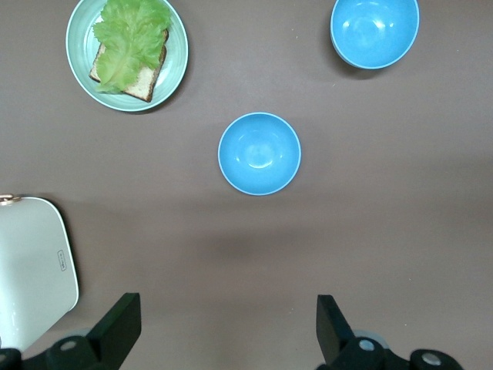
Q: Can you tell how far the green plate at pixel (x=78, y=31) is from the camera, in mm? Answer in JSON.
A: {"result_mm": 492}
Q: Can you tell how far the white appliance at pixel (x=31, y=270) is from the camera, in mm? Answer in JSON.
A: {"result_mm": 454}
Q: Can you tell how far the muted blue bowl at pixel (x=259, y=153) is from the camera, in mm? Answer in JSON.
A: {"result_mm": 524}
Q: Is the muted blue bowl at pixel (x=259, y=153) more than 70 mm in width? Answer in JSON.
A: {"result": true}
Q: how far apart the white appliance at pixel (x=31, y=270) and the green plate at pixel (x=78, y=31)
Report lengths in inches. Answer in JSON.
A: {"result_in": 15}
